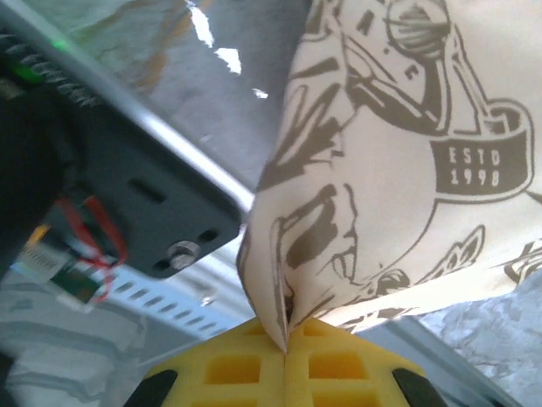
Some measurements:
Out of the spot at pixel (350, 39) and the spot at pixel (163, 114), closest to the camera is the spot at pixel (350, 39).
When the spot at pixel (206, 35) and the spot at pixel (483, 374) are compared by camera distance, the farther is the spot at pixel (483, 374).
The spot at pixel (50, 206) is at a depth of 11.1 cm.
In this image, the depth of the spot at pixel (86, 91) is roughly 12.0 cm.
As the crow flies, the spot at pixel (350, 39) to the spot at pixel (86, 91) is 9.1 cm.
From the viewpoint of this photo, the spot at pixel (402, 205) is 9.2 cm away.
